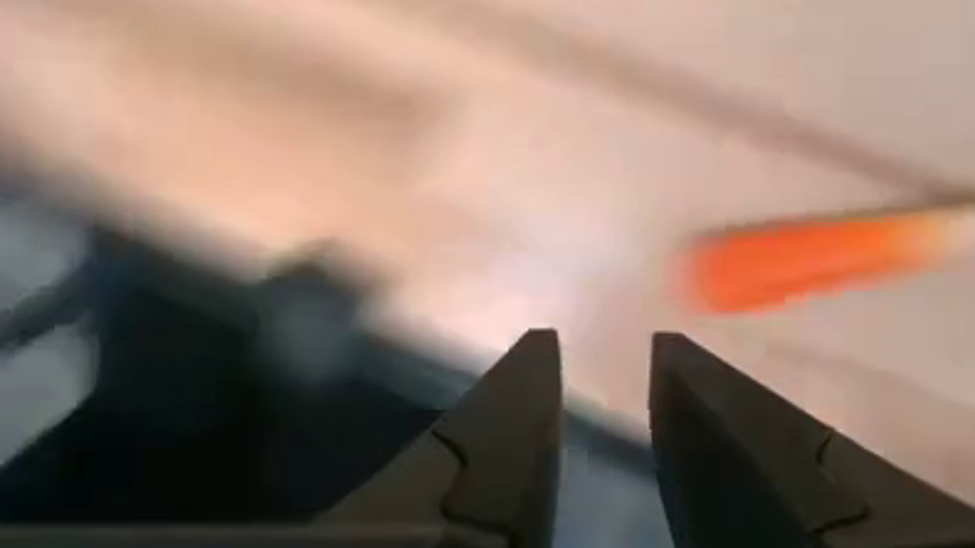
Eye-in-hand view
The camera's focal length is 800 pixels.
Please estimate the fingertips' distance from the orange handle at pixel (x=756, y=267). 9.2 centimetres
